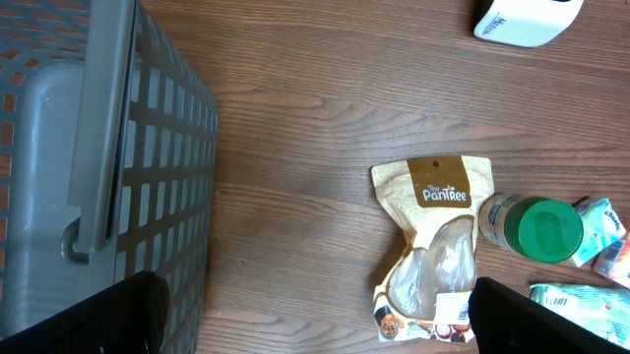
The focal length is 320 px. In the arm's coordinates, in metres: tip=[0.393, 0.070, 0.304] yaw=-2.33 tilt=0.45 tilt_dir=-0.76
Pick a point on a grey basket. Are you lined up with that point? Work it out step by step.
Grey basket: pixel (110, 121)
Going straight down, the gripper lands at: (315, 202)
Offset right in the image ≈ -0.087 m
Offset up in the image ≈ 0.057 m
Image right, in the arm's axes = (cos(yaw), sin(yaw)) = (cos(-2.33), sin(-2.33)) = (-0.688, -0.725)
Image up, in the arm's axes = (-sin(yaw), cos(yaw)) = (0.725, -0.688)
Move = offset right * image right + offset up * image up = -0.087 * (-0.688, -0.725) + 0.057 * (0.725, -0.688) = (0.101, 0.024) m
Goal = tip + move = (0.393, 0.070) + (0.101, 0.024) = (0.494, 0.094) m
Distance to move = sqrt(0.101^2 + 0.024^2) = 0.104 m
Lined up (within 0.02 m)? 0.104 >= 0.02, so no
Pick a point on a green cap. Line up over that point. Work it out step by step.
Green cap: pixel (543, 221)
Going straight down, the gripper lands at: (315, 202)
Offset right in the image ≈ 0.232 m
Offset up in the image ≈ -0.010 m
Image right, in the arm's axes = (cos(yaw), sin(yaw)) = (cos(-2.33), sin(-2.33)) = (-0.688, -0.725)
Image up, in the arm's axes = (-sin(yaw), cos(yaw)) = (0.725, -0.688)
Move = offset right * image right + offset up * image up = 0.232 * (-0.688, -0.725) + (-0.010) * (0.725, -0.688) = (-0.167, -0.161) m
Goal = tip + move = (0.393, 0.070) + (-0.167, -0.161) = (0.226, -0.091) m
Distance to move = sqrt((-0.167)^2 + (-0.161)^2) = 0.232 m
Lined up already (within 0.02 m)? 0.232 >= 0.02, so no
